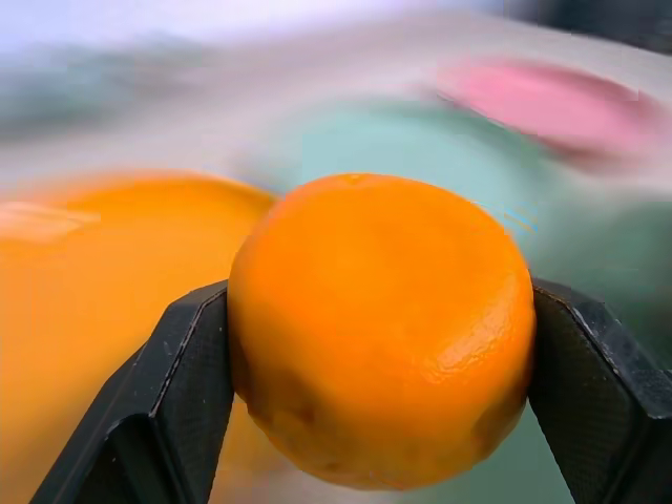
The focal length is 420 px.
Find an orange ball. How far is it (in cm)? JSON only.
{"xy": [384, 326], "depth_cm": 7.0}
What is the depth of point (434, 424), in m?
0.067
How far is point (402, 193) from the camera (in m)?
0.091
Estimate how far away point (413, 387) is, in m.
0.066
